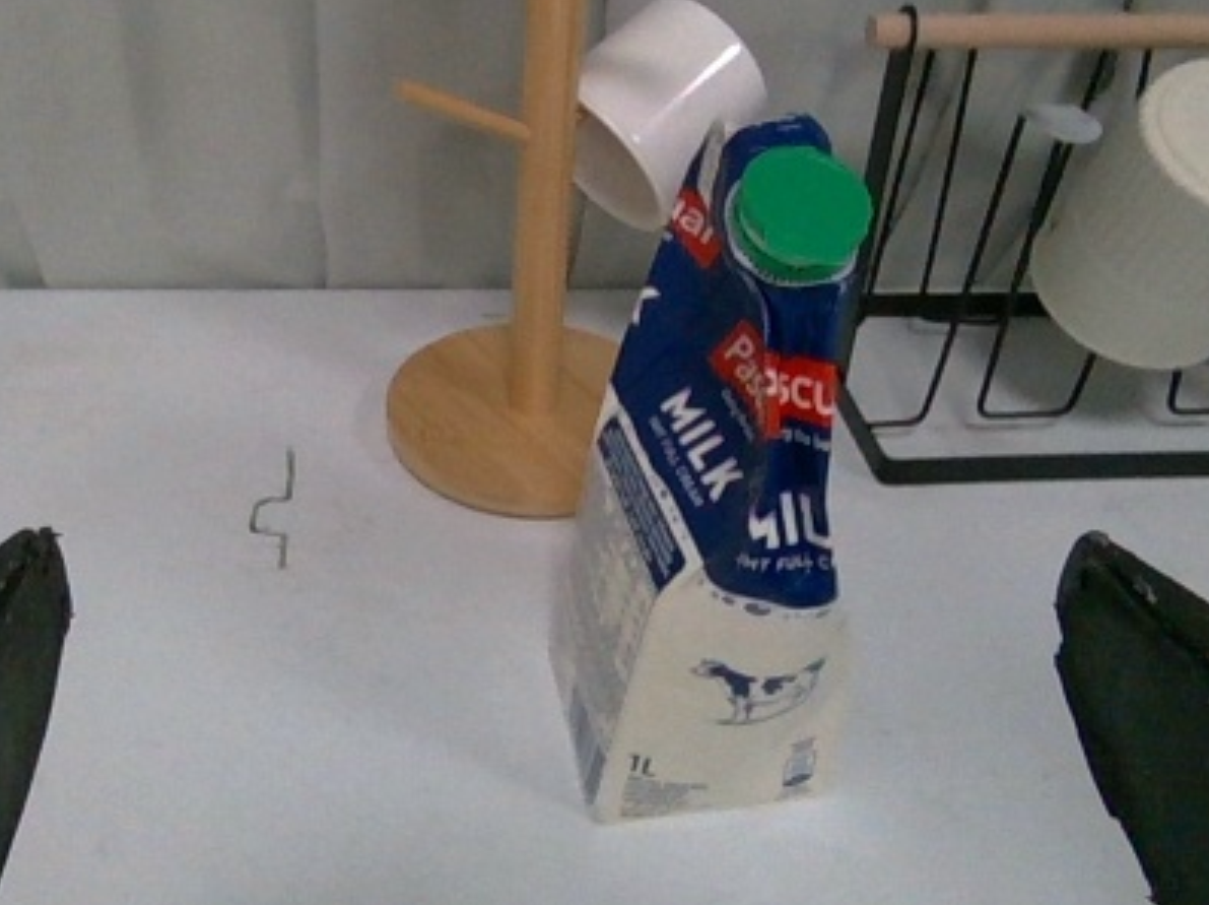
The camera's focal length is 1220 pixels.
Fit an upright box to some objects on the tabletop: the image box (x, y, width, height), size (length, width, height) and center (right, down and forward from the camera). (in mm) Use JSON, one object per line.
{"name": "milk carton", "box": [551, 116, 320, 704], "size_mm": [99, 61, 206], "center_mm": [21, 15, 345]}

